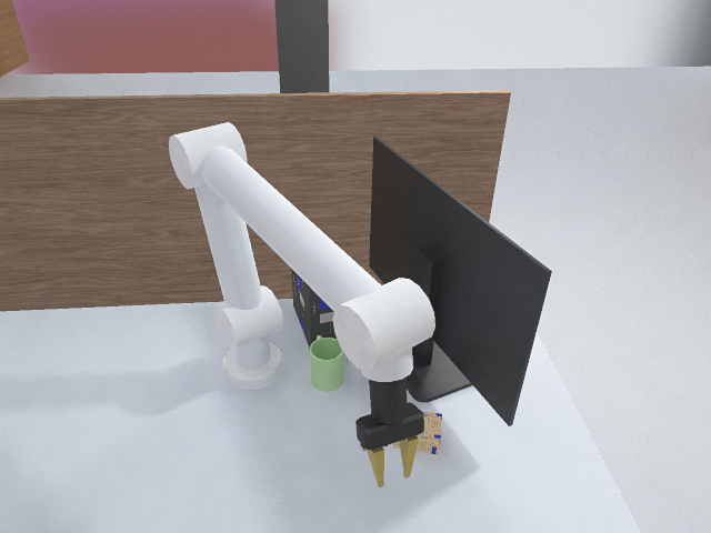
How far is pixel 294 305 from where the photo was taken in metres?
1.390

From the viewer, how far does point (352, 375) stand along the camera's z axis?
3.913 ft

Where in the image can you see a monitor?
(459, 284)

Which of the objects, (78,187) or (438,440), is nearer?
(438,440)

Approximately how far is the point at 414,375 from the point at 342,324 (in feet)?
1.572

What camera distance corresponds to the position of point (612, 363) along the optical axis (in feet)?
7.427

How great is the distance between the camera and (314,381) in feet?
3.889

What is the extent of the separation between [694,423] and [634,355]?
1.134ft

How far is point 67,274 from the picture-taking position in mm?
1675

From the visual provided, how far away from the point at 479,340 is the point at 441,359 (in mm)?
224

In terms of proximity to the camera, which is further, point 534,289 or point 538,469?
point 538,469

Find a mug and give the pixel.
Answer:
(327,370)

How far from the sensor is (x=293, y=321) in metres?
1.368

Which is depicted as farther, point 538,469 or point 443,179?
point 443,179

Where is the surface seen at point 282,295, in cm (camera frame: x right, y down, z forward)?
(-22.4, 9.1, 178.9)

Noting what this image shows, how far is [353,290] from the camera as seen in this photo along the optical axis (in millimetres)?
791

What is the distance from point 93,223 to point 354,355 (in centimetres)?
110.2

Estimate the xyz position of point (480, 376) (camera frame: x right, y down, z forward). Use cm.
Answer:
(23.1, 20.4, 107.4)

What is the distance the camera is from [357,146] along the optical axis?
5.015 ft
